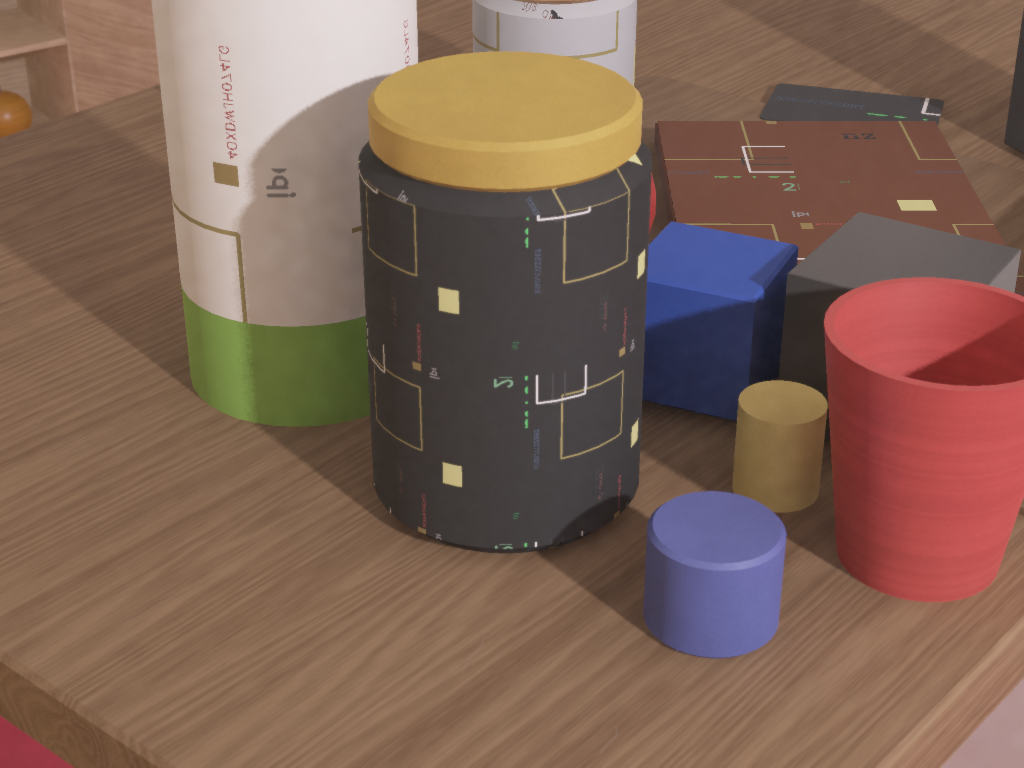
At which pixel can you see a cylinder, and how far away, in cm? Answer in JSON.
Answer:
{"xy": [713, 574], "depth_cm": 49.2}

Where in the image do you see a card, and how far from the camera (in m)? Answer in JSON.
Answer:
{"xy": [846, 105], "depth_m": 0.892}

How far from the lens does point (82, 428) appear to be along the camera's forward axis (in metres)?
0.621

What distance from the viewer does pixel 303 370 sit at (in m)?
0.611

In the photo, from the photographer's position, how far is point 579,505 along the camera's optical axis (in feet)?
1.789

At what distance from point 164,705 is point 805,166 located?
16.69 inches

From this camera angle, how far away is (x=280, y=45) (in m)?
0.553

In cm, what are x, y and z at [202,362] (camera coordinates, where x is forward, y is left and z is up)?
(62.8, 11.1, 0.8)

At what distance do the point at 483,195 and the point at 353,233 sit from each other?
0.109 m

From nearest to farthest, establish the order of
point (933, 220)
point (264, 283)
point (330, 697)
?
point (330, 697) < point (264, 283) < point (933, 220)

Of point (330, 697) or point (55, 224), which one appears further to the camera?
point (55, 224)

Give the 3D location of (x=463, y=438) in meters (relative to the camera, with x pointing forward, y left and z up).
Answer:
(0.528, 0.015, -0.016)

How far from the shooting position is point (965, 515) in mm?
511

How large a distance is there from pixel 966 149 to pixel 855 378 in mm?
386

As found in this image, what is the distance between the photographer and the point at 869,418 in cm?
50.3

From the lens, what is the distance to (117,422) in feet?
2.049

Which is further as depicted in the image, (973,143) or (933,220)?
(973,143)

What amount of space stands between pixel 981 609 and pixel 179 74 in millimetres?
304

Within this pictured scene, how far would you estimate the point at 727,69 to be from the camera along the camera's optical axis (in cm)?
95.0
